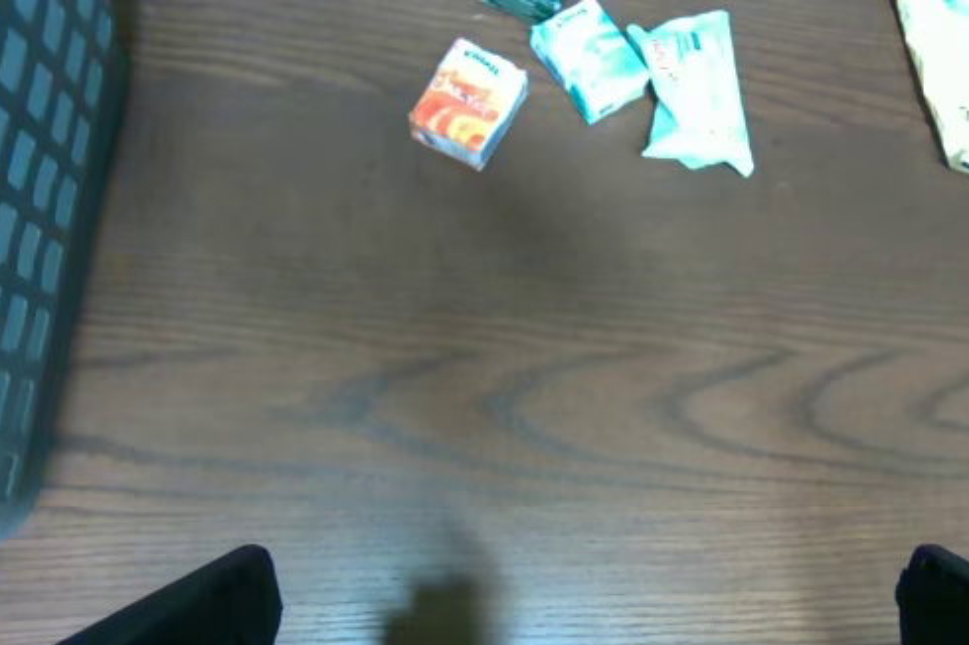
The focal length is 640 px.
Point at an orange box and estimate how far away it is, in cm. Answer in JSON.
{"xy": [479, 88], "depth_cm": 42.1}
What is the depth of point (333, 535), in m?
0.375
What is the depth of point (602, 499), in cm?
40.8
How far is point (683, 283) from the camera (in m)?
0.448
